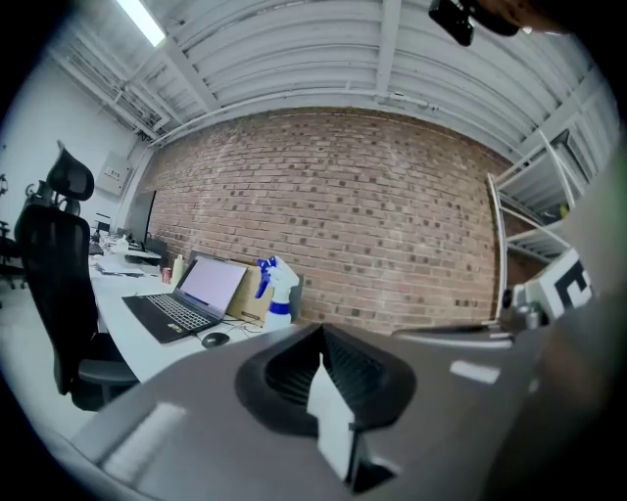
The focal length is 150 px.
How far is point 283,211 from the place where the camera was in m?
0.890

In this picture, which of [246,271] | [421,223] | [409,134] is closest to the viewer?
[246,271]

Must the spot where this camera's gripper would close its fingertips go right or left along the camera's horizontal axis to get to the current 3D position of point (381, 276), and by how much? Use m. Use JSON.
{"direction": "right", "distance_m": 0.354}

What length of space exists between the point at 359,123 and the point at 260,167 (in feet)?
2.858

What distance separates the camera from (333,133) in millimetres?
961

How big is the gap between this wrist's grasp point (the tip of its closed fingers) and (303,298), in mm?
712

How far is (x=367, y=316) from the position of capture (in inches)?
28.65

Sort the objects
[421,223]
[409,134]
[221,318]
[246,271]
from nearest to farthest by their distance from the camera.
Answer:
[221,318], [246,271], [421,223], [409,134]

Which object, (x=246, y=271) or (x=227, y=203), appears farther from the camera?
(x=227, y=203)

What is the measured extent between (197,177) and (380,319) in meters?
1.810

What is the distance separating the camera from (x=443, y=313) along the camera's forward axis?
2.207 feet

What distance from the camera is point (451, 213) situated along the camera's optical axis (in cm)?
76.0

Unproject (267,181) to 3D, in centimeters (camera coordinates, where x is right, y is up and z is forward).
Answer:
(-32.7, 48.1, 94.7)

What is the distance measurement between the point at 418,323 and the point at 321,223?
2.642 feet

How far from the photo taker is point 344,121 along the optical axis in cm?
97.5

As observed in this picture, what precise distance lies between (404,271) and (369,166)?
70.3 cm

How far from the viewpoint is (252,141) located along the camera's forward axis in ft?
3.436

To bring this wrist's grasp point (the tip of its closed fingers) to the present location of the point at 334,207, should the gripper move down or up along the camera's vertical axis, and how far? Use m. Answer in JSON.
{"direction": "up", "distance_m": 0.308}

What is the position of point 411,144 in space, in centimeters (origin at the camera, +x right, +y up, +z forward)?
(74.8, 82.4, 87.5)

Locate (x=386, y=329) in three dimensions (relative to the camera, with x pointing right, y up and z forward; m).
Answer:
(0.387, -0.428, 0.701)

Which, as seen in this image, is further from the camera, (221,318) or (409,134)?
(409,134)

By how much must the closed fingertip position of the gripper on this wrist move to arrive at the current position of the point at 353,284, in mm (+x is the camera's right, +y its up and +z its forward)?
(197, -128, 659)

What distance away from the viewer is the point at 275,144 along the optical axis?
1004 mm

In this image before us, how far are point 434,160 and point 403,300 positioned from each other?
41.25 inches

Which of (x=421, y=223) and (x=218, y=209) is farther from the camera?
(x=218, y=209)

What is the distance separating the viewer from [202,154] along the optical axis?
1.124m

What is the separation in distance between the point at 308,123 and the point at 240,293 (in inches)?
52.85
